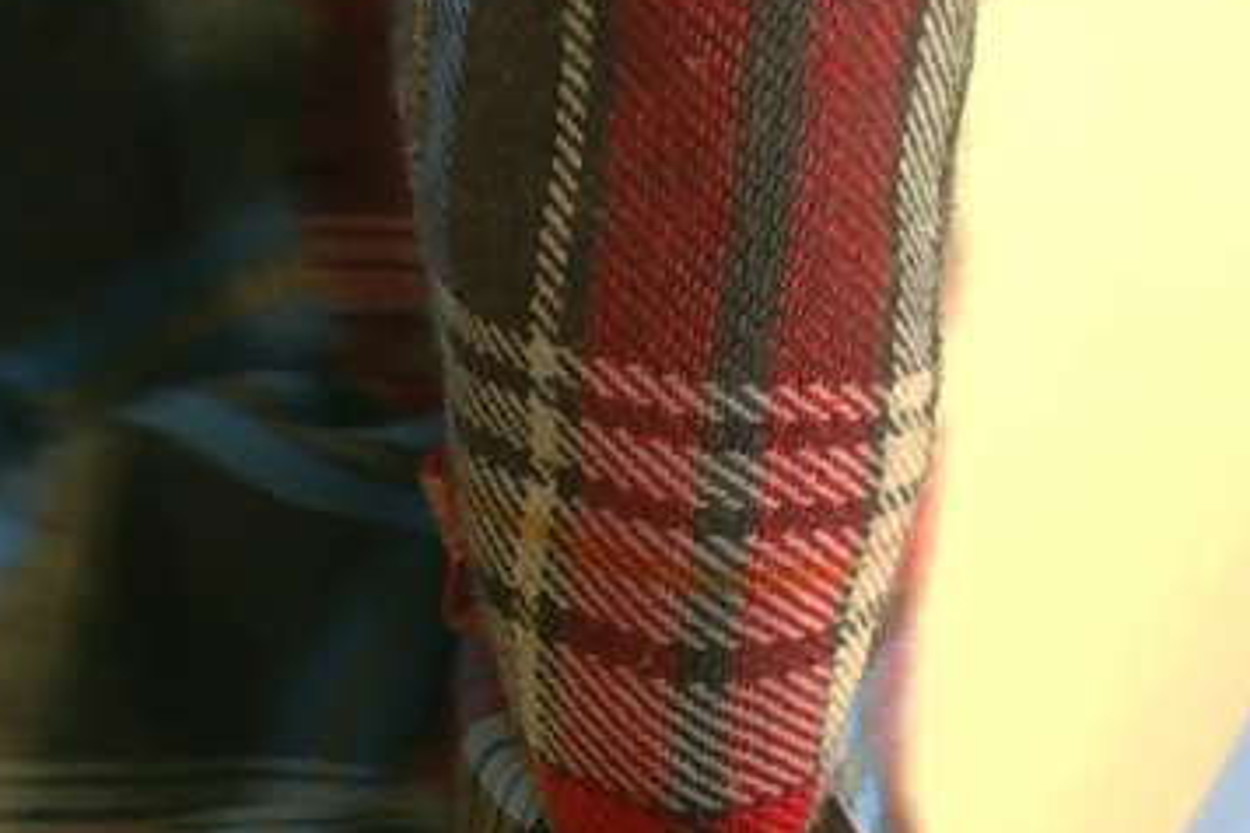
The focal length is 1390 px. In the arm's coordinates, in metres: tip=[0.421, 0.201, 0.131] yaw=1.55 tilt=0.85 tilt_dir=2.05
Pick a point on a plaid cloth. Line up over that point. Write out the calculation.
Plaid cloth: pixel (43, 575)
Spot straight below the gripper: (372, 551)
Offset right in the picture ≈ -0.040 m
Offset up in the picture ≈ 0.010 m
Picture right, in the arm's axes = (cos(yaw), sin(yaw)) = (cos(1.55), sin(1.55)) = (0.021, 1.000)
Picture up, in the arm's axes = (-sin(yaw), cos(yaw)) = (-1.000, 0.021)
Move = offset right * picture right + offset up * picture up = -0.040 * (0.021, 1.000) + 0.010 * (-1.000, 0.021) = (-0.011, -0.040) m
Goal = tip + move = (0.421, 0.201) + (-0.011, -0.040) = (0.410, 0.161) m
Distance to move = sqrt((-0.011)^2 + (-0.040)^2) = 0.041 m
Already lined up (within 0.02 m)? 0.041 >= 0.02, so no
